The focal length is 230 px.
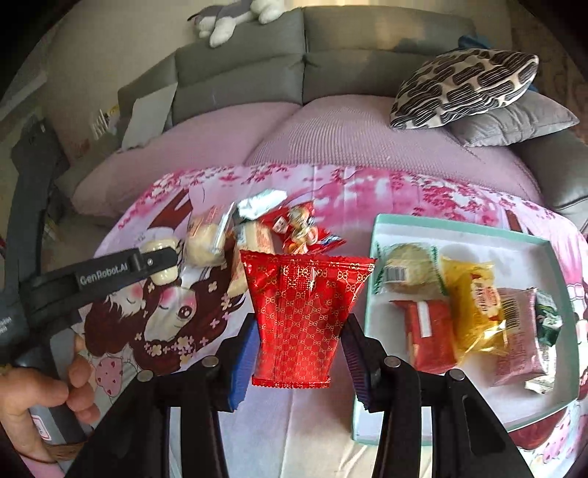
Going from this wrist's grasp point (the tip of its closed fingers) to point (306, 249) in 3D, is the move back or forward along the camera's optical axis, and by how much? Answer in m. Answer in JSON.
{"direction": "forward", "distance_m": 0.116}

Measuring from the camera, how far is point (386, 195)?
299 mm

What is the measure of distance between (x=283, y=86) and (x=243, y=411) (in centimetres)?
103.8

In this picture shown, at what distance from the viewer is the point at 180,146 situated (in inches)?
25.35

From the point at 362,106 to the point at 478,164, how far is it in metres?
0.37

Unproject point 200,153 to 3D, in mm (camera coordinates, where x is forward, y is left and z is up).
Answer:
(563, 285, 309)

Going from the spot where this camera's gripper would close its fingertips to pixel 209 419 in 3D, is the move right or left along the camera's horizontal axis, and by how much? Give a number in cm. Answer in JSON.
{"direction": "left", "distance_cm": 2.7}

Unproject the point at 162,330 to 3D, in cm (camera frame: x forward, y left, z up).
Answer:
(23.5, 16.8, -8.7)

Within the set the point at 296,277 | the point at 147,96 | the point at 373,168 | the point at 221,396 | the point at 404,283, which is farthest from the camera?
the point at 147,96

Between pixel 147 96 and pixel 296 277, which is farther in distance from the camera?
pixel 147 96

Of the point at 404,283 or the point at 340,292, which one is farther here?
the point at 404,283

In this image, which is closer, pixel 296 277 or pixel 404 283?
pixel 296 277

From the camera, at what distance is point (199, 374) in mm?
69

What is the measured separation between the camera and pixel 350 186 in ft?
1.06

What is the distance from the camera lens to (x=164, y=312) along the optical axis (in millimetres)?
251

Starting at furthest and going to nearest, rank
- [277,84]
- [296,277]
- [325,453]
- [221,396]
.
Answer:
[277,84]
[325,453]
[296,277]
[221,396]

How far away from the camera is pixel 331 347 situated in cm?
11.8

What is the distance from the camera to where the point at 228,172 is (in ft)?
1.38

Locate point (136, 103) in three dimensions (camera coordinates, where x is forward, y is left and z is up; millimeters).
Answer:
(871, 998, 961)

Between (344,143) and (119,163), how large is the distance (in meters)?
1.09

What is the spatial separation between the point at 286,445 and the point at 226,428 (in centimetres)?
5.9

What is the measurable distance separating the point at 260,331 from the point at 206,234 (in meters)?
0.18

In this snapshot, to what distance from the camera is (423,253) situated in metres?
0.21

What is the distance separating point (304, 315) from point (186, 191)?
1.302 ft

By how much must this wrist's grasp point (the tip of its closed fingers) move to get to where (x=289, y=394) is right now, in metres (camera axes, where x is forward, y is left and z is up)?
(0.048, 0.009, -0.084)

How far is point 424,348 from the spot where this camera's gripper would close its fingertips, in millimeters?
111

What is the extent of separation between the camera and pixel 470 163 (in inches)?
12.64
